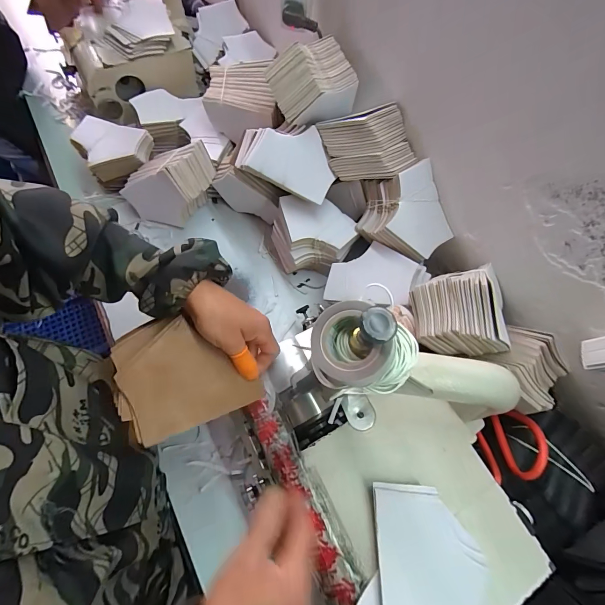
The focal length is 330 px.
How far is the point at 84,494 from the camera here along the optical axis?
0.287 meters

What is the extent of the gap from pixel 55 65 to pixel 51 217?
0.843 metres

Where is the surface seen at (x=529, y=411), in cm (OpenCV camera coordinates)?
(29.2, 13.7, 44.7)

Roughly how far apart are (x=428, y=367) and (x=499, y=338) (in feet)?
0.477

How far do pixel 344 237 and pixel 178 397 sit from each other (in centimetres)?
34.8

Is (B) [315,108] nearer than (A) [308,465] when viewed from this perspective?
No

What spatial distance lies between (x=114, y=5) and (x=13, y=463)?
2.912 ft

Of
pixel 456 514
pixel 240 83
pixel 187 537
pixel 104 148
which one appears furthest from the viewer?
pixel 104 148

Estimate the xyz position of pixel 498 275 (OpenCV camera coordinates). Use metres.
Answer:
(0.287, -0.043, 0.495)

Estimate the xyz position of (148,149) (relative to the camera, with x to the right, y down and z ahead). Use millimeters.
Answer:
(-300, -300, 622)

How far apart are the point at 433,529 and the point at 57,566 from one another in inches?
12.92

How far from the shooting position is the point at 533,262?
444mm

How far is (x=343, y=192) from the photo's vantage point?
59.8cm

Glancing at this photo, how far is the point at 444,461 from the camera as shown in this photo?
1.319 feet

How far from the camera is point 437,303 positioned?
427 millimetres

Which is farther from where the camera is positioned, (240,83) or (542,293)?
(240,83)

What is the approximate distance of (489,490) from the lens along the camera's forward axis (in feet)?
1.290

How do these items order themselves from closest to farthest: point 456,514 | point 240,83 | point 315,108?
point 456,514 < point 315,108 < point 240,83

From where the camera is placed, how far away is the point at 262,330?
0.363 metres

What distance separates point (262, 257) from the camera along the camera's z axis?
0.631m

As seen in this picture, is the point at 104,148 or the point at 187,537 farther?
the point at 104,148

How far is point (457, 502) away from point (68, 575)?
0.363 m

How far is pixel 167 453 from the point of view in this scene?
492 mm
